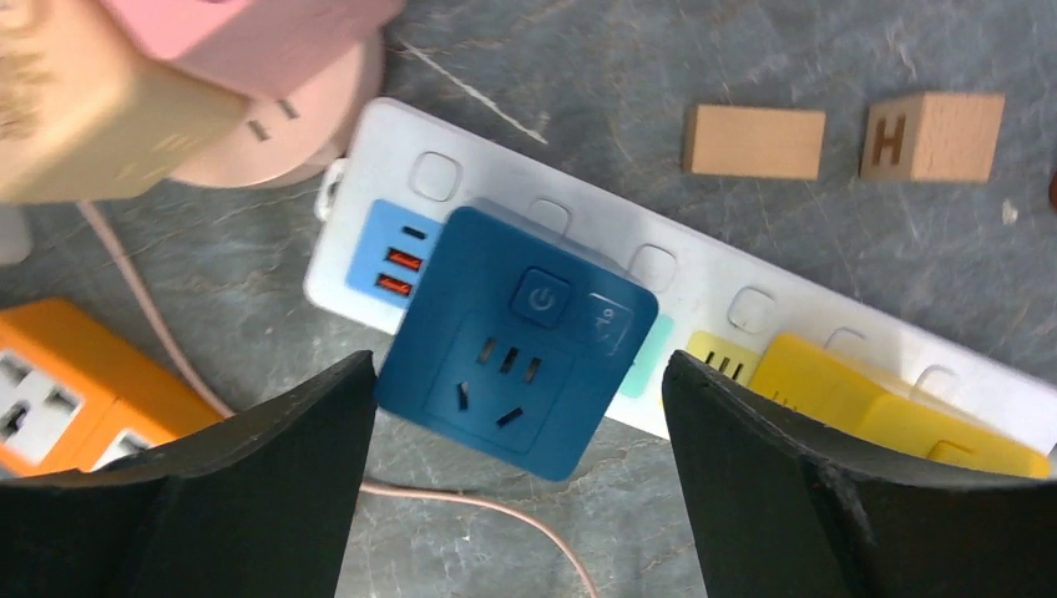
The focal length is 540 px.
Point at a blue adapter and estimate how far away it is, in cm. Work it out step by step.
Pixel: (526, 324)
Endpoints: (413, 295), (618, 386)
Span in pixels = sqrt((618 - 413)^2 + (386 - 295)^2) = 224 px
Real span ≈ 5.8 cm
Distance = focal length * real span / span in pixels = 540 * 5.8 / 224 = 14.0 cm
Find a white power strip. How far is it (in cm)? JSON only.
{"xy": [424, 165], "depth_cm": 18.6}
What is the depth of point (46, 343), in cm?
19.7
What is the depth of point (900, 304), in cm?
23.4
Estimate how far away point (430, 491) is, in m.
0.242
